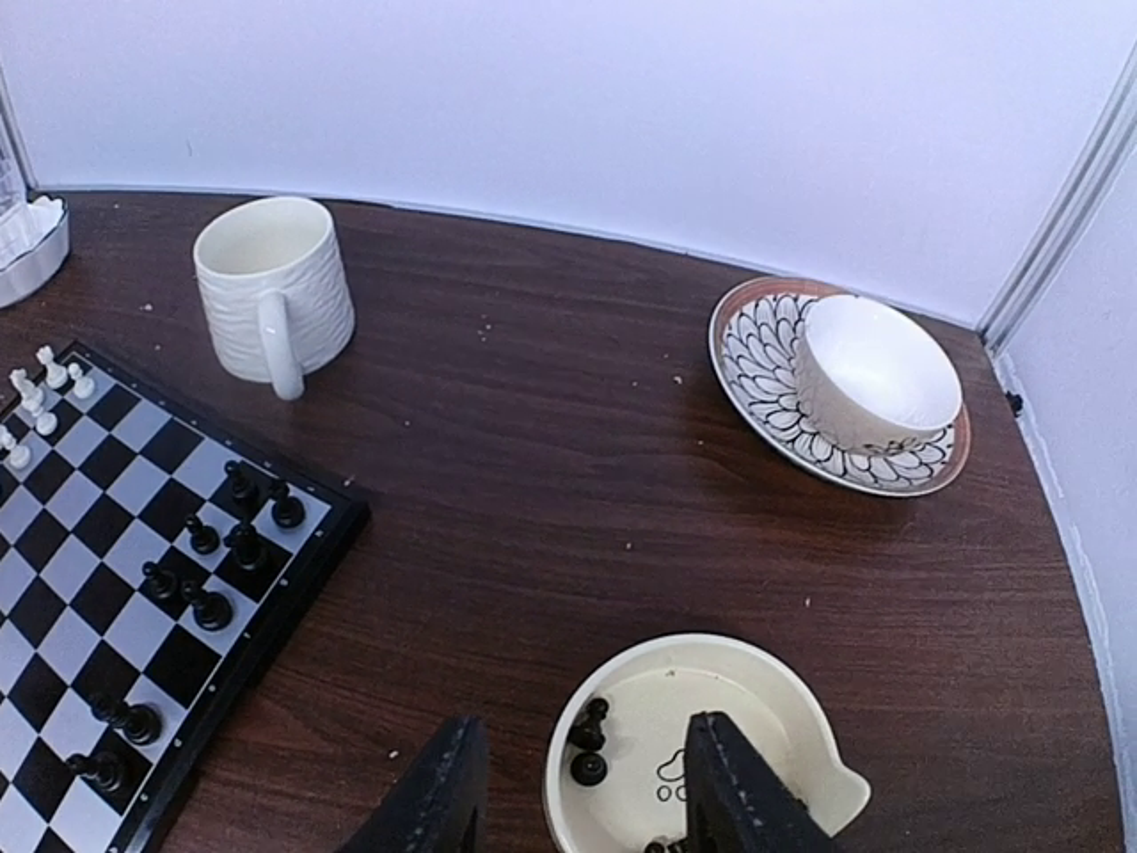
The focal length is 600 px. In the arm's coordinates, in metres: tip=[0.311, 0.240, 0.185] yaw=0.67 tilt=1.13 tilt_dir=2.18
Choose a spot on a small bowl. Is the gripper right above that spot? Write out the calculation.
Small bowl: at (668, 679)
Where the gripper would land: (544, 805)
Offset right in the image ≈ 0.059 m
Offset up in the image ≈ 0.062 m
Image right, in the arm's axes = (cos(yaw), sin(yaw)) = (cos(0.67), sin(0.67)) = (0.784, 0.621)
Image up, in the arm's axes = (-sin(yaw), cos(yaw)) = (-0.621, 0.784)
Move = offset right · image right + offset up · image up = 0.059 · (0.784, 0.621) + 0.062 · (-0.621, 0.784) = (0.008, 0.085) m
Goal = tip + move = (0.311, 0.240) + (0.008, 0.085) = (0.319, 0.325) m
Length of the move = √(0.008² + 0.085²) = 0.085 m
Lined up (within 0.02 m)? 0.085 ≥ 0.02, so no
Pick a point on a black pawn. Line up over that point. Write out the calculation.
Black pawn: at (286, 505)
Where the gripper would land: (544, 805)
Offset right in the image ≈ -0.133 m
Offset up in the image ≈ 0.131 m
Image right, in the arm's axes = (cos(yaw), sin(yaw)) = (cos(0.67), sin(0.67)) = (0.784, 0.621)
Image up, in the arm's axes = (-sin(yaw), cos(yaw)) = (-0.621, 0.784)
Move = offset right · image right + offset up · image up = -0.133 · (0.784, 0.621) + 0.131 · (-0.621, 0.784) = (-0.186, 0.020) m
Goal = tip + move = (0.311, 0.240) + (-0.186, 0.020) = (0.125, 0.260) m
Length of the move = √((-0.186)² + 0.020²) = 0.187 m
Already lined up (within 0.02 m)? 0.187 ≥ 0.02, so no
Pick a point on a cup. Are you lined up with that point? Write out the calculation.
Cup: at (274, 302)
Where the gripper would land: (544, 805)
Offset right in the image ≈ -0.159 m
Offset up in the image ≈ 0.226 m
Image right, in the arm's axes = (cos(yaw), sin(yaw)) = (cos(0.67), sin(0.67)) = (0.784, 0.621)
Image up, in the arm's axes = (-sin(yaw), cos(yaw)) = (-0.621, 0.784)
Move = offset right · image right + offset up · image up = -0.159 · (0.784, 0.621) + 0.226 · (-0.621, 0.784) = (-0.265, 0.078) m
Goal = tip + move = (0.311, 0.240) + (-0.265, 0.078) = (0.046, 0.318) m
Length of the move = √((-0.265)² + 0.078²) = 0.276 m
Lined up (within 0.02 m)? 0.276 ≥ 0.02, so no
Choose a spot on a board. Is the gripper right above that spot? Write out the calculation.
Board: at (109, 489)
Where the gripper would land: (544, 805)
Offset right in the image ≈ -0.253 m
Offset up in the image ≈ 0.130 m
Image right, in the arm's axes = (cos(yaw), sin(yaw)) = (cos(0.67), sin(0.67)) = (0.784, 0.621)
Image up, in the arm's axes = (-sin(yaw), cos(yaw)) = (-0.621, 0.784)
Move = offset right · image right + offset up · image up = -0.253 · (0.784, 0.621) + 0.130 · (-0.621, 0.784) = (-0.279, -0.055) m
Goal = tip + move = (0.311, 0.240) + (-0.279, -0.055) = (0.032, 0.185) m
Length of the move = √((-0.279)² + (-0.055)²) = 0.284 m
Lined up (within 0.02 m)? 0.284 ≥ 0.02, so no
